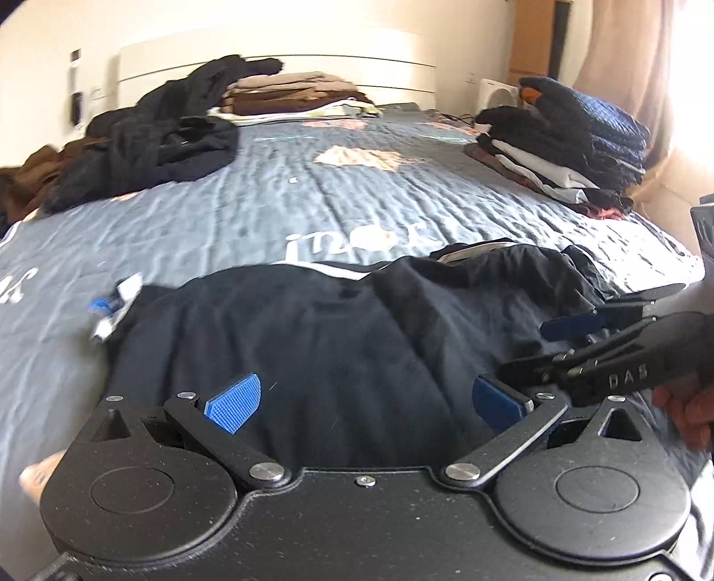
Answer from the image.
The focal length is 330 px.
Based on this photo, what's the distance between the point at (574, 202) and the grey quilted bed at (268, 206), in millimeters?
approx 593 millimeters

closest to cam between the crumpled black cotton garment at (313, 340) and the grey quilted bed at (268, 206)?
The crumpled black cotton garment is in front.

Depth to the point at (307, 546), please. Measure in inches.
About 1.7 inches from the camera.

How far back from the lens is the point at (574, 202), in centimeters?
Roughly 58.0 centimeters from the viewpoint.

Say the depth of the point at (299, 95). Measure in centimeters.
It's 115.5 centimeters away.

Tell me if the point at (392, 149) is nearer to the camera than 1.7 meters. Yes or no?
Yes.

